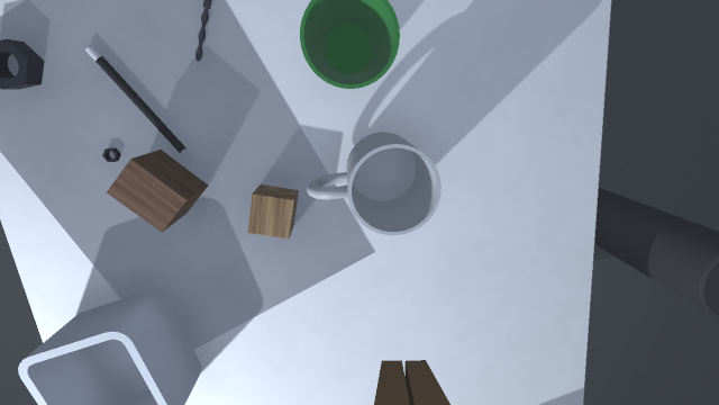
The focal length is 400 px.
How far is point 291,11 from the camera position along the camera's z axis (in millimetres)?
371

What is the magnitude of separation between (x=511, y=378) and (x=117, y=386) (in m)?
0.468

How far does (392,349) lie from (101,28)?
1.457 feet

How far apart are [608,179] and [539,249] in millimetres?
940

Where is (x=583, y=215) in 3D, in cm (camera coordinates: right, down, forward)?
(24.4, 1.4, 43.6)

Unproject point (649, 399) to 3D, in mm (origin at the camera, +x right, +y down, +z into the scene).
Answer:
(1032, 701, 1421)

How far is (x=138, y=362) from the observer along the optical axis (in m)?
0.372

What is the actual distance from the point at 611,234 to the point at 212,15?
0.595 metres

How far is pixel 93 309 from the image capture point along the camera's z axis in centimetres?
43.5

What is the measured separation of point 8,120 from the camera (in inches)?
15.18

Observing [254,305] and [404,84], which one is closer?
[404,84]

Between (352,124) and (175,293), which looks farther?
(175,293)

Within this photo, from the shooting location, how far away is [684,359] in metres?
1.381

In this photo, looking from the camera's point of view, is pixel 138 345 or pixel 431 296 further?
pixel 431 296

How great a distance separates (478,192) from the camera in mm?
425

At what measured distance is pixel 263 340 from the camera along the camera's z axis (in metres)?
0.460

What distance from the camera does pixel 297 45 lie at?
0.379 meters
